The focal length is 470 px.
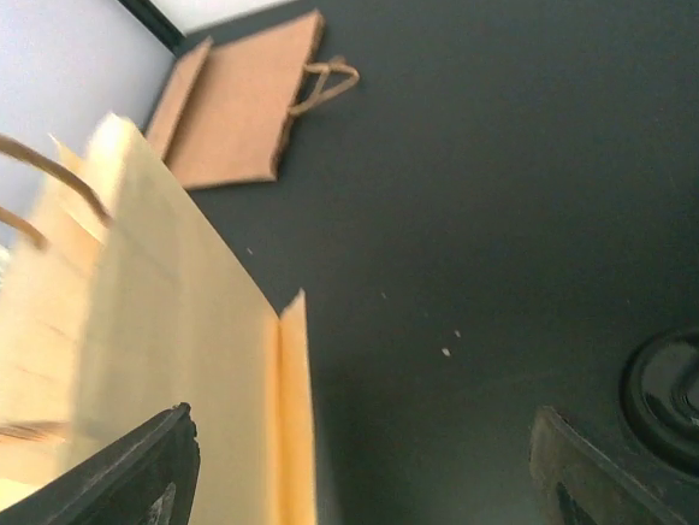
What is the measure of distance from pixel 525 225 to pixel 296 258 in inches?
9.02

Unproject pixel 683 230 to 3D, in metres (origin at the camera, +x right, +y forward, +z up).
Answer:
(0.235, 0.328, 0.022)

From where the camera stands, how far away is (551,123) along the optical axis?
41.3cm

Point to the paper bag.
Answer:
[150,328]

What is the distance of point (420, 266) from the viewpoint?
1.378ft

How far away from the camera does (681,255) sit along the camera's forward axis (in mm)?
322

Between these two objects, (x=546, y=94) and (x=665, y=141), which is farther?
(x=546, y=94)

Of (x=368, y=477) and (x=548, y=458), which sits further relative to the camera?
(x=368, y=477)

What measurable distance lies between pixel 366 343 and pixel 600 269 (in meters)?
0.196

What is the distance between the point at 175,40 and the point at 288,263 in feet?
2.068

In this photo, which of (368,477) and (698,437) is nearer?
(698,437)

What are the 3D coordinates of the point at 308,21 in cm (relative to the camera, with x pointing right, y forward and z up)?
(-5.6, 64.4, 33.0)

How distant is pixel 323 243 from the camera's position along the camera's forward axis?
48.7 centimetres

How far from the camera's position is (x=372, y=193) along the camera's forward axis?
0.482m

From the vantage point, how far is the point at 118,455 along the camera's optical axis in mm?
70

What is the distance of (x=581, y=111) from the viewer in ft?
1.324

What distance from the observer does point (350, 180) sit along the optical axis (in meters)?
0.503

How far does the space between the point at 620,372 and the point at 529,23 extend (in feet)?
1.154
